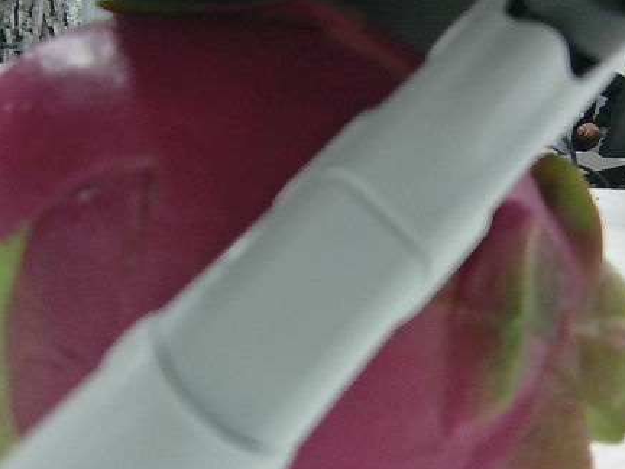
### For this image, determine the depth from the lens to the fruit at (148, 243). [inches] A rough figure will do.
~3 in

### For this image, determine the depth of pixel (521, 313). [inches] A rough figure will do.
~4 in

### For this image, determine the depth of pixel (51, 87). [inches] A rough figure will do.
~4 in

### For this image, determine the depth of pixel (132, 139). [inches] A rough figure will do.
~4 in

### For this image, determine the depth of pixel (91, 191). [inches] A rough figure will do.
~4 in

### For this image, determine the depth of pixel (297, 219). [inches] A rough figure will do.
~3 in

